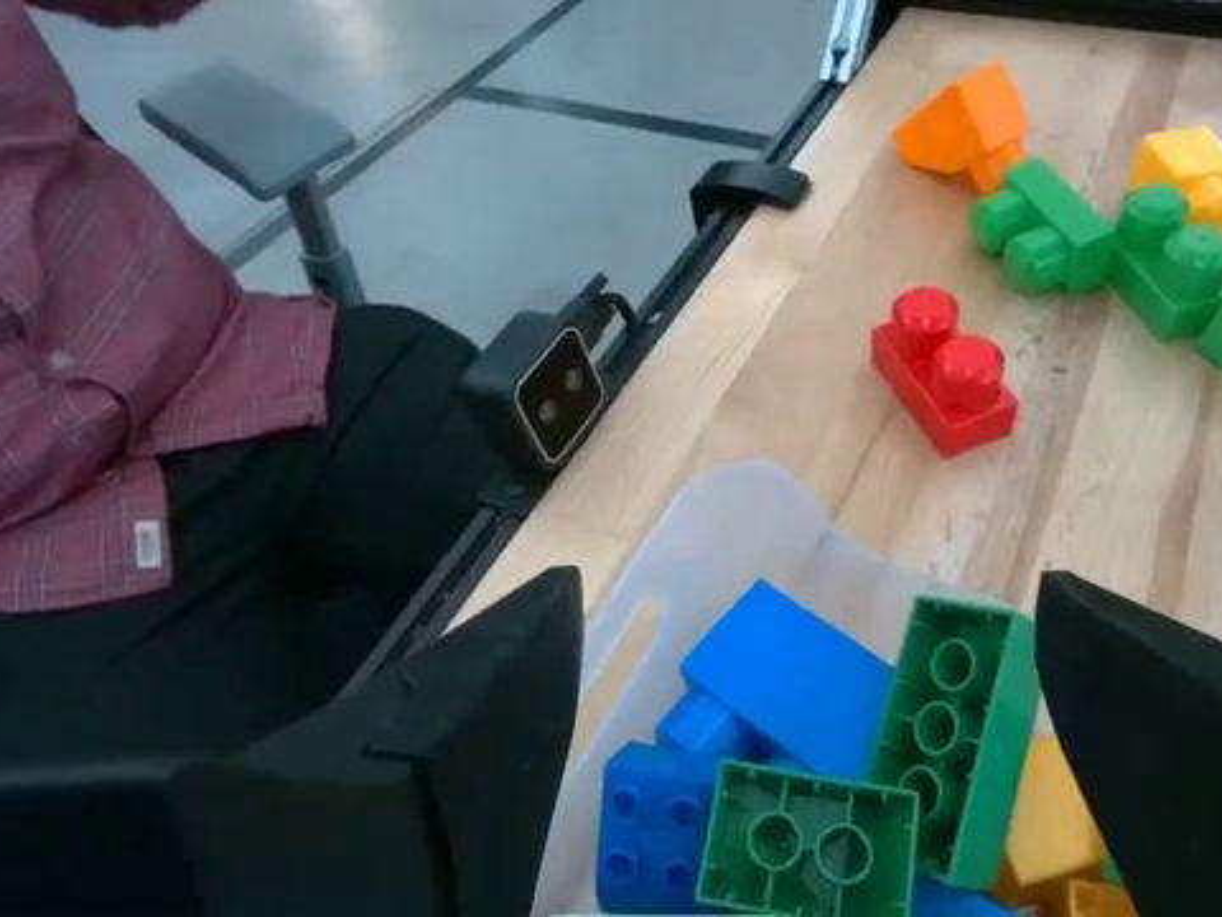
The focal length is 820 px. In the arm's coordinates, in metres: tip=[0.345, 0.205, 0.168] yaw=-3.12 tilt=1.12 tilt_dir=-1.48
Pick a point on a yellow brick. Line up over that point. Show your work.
Yellow brick: at (1052, 849)
Spot straight below the gripper: (843, 862)
Offset right in the picture ≈ 0.050 m
Offset up in the picture ≈ 0.006 m
Picture right, in the arm's axes = (cos(yaw), sin(yaw)) = (cos(-3.12), sin(-3.12)) = (-1.000, -0.022)
Picture up, in the arm's axes = (-sin(yaw), cos(yaw)) = (0.022, -1.000)
Move = offset right × picture right + offset up × picture up = 0.050 × (-1.000, -0.022) + 0.006 × (0.022, -1.000) = (-0.050, -0.007) m
New position = tip + move = (0.345, 0.205) + (-0.050, -0.007) = (0.295, 0.198) m
Length of the move = √((-0.050)² + (-0.007)²) = 0.050 m
Lined up before moving (within 0.02 m)? 0.050 ≥ 0.02, so no
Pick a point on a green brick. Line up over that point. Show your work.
Green brick: at (963, 709)
Spot straight below the gripper: (843, 862)
Offset right in the picture ≈ 0.033 m
Offset up in the picture ≈ 0.032 m
Picture right, in the arm's axes = (cos(yaw), sin(yaw)) = (cos(-3.12), sin(-3.12)) = (-1.000, -0.022)
Picture up, in the arm's axes = (-sin(yaw), cos(yaw)) = (0.022, -1.000)
Move = offset right × picture right + offset up × picture up = 0.033 × (-1.000, -0.022) + 0.032 × (0.022, -1.000) = (-0.032, -0.033) m
New position = tip + move = (0.345, 0.205) + (-0.032, -0.033) = (0.313, 0.172) m
Length of the move = √((-0.032)² + (-0.033)²) = 0.046 m
Lined up before moving (within 0.02 m)? 0.046 ≥ 0.02, so no
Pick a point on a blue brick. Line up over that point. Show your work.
Blue brick: at (658, 778)
Spot straight below the gripper: (843, 862)
Offset right in the picture ≈ -0.045 m
Offset up in the picture ≈ 0.022 m
Picture right, in the arm's axes = (cos(yaw), sin(yaw)) = (cos(-3.12), sin(-3.12)) = (-1.000, -0.022)
Picture up, in the arm's axes = (-sin(yaw), cos(yaw)) = (0.022, -1.000)
Move = offset right × picture right + offset up × picture up = -0.045 × (-1.000, -0.022) + 0.022 × (0.022, -1.000) = (0.045, -0.021) m
New position = tip + move = (0.345, 0.205) + (0.045, -0.021) = (0.390, 0.184) m
Length of the move = √(0.045² + (-0.021)²) = 0.050 m
Lined up before moving (within 0.02 m)? 0.050 ≥ 0.02, so no
